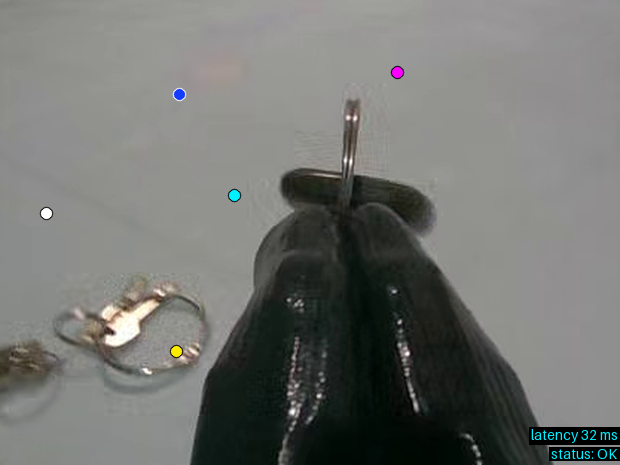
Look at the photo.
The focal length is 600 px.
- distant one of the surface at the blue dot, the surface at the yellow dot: the surface at the blue dot
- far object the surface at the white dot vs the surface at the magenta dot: the surface at the magenta dot
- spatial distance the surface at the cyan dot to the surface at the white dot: 9.5 centimeters
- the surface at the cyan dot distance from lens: 28.5 centimeters
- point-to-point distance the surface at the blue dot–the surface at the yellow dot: 26.3 centimeters
